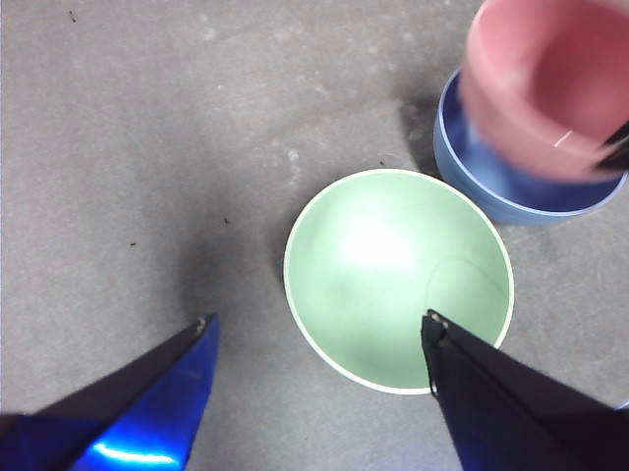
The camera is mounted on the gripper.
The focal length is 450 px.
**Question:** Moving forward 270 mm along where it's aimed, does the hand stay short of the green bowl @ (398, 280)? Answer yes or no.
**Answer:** No

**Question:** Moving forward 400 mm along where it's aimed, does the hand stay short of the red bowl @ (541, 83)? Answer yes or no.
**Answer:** No

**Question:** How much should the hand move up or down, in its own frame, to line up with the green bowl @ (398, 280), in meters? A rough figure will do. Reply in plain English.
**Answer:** The TCP, moving up or down in the gripper's frame to center on the green bowl @ (398, 280), needs to go 0.09 m down.

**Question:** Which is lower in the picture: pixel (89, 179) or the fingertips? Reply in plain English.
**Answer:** The fingertips are lower in the picture.

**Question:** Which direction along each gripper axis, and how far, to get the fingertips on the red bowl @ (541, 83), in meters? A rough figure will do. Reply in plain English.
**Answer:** In the end effector's own frame, reaching the red bowl @ (541, 83) takes a move of 0.18 m to the right, 0.06 m up and 0.28 m forward.

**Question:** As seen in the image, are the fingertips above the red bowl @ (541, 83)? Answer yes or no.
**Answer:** No.

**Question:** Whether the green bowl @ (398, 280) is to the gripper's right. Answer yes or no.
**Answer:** Yes

